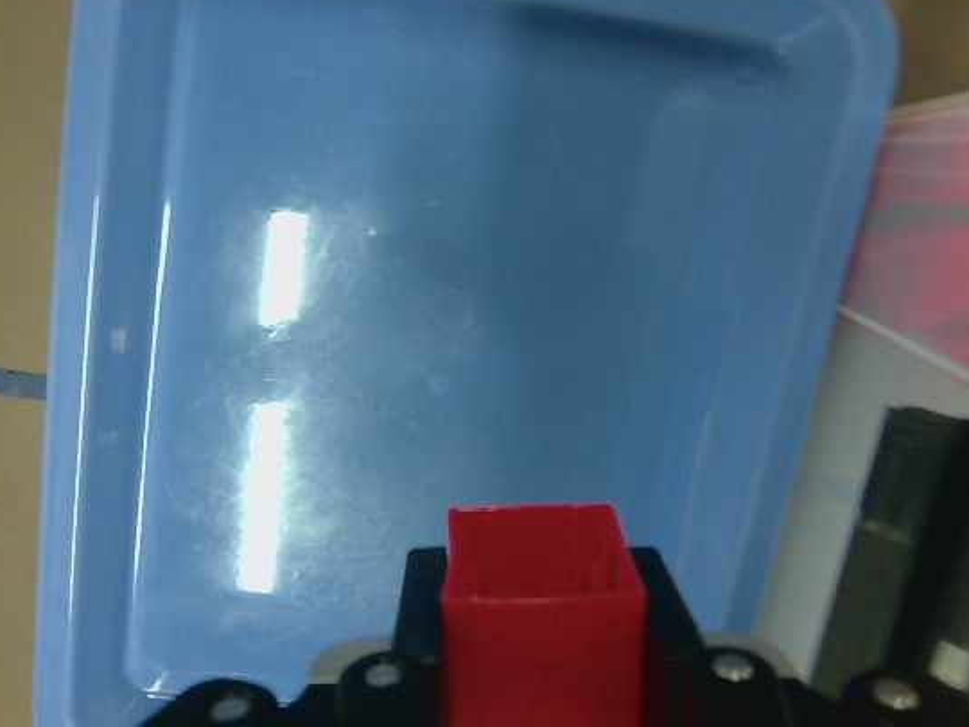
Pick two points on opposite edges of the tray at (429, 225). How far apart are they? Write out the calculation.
Real size ≈ 25.9 cm
Edge pixels: (54, 287), (827, 337)
Apparent size = sqrt((827 - 54)^2 + (337 - 287)^2) = 775 px
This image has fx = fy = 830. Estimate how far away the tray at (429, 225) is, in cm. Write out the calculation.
Depth = focal length * real size / apparent size = 830 * 25.9 / 775 = 27.7 cm
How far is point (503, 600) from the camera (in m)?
0.128
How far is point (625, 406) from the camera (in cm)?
31.4
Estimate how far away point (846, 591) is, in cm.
20.0
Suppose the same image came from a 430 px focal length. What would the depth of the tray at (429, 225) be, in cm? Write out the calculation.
Depth = focal length * real size / apparent size = 430 * 25.9 / 775 = 14.4 cm
